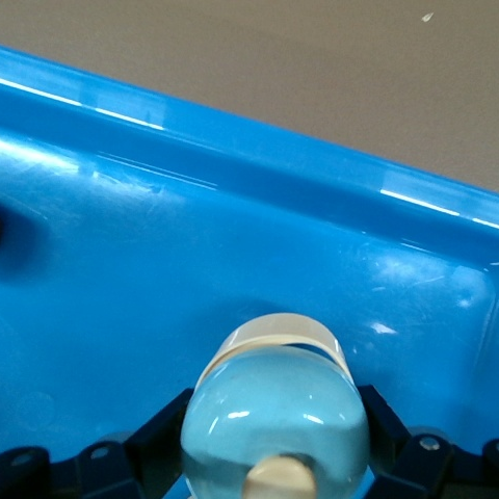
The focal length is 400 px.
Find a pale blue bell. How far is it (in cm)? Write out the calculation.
Location: (274, 411)
Endpoints: (188, 405), (363, 405)
Span in the image = 363 - 188 = 175 px
Real span ~ 5.3 cm
Depth = focal length * real span / span in the image = 400 * 5.3 / 175 = 12.1 cm
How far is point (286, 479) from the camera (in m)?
0.10
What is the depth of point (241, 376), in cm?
11.6
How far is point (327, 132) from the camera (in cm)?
16.7
